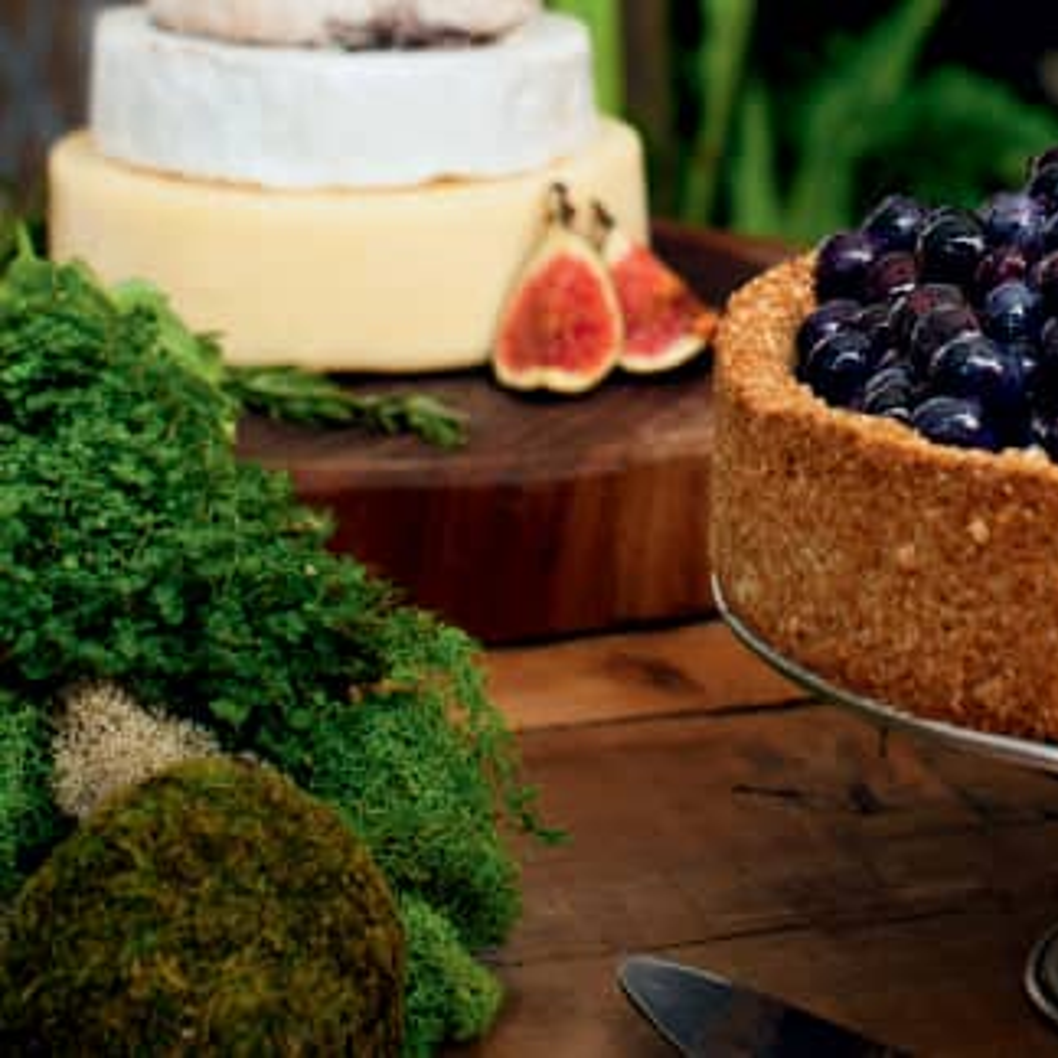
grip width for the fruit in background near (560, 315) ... 0.04 meters
